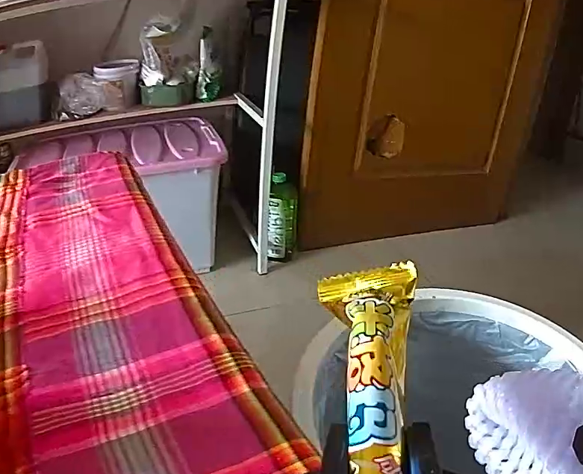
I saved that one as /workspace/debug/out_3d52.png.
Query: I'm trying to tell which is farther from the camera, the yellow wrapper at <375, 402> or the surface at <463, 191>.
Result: the surface at <463, 191>
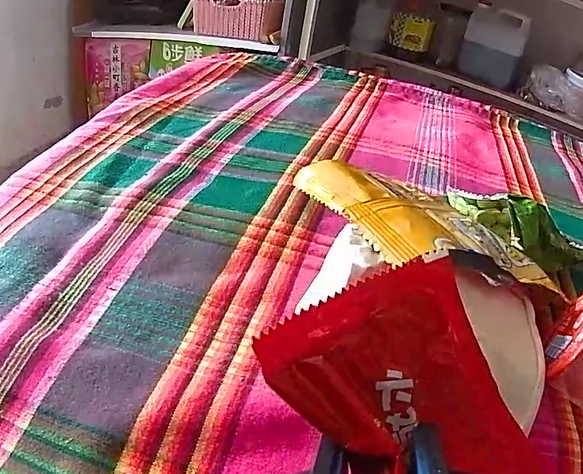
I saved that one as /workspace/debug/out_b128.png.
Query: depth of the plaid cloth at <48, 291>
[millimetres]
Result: Close to 174 millimeters.
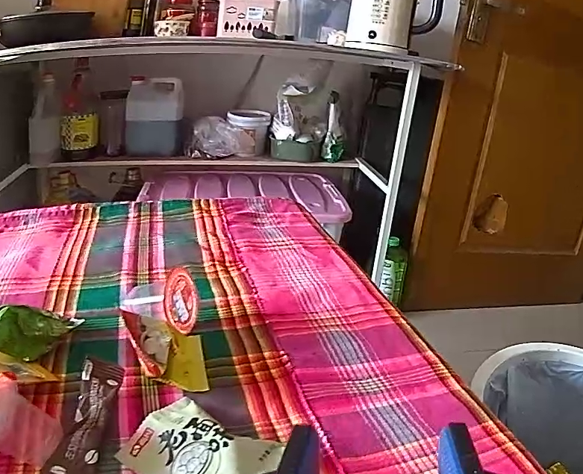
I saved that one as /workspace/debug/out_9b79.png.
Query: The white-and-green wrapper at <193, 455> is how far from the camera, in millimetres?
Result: The depth is 196 millimeters.
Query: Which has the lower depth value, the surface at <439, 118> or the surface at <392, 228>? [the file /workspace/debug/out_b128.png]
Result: The surface at <392, 228>, by the look of it.
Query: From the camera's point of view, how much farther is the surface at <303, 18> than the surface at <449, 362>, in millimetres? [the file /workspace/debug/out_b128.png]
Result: 813 millimeters.
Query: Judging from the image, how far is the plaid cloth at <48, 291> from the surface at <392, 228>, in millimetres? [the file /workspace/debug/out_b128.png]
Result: Around 141 millimeters, point to point.
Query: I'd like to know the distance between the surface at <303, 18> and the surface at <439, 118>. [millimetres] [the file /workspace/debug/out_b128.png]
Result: ~659 millimeters
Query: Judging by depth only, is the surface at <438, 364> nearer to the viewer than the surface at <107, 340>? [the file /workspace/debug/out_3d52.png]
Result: no
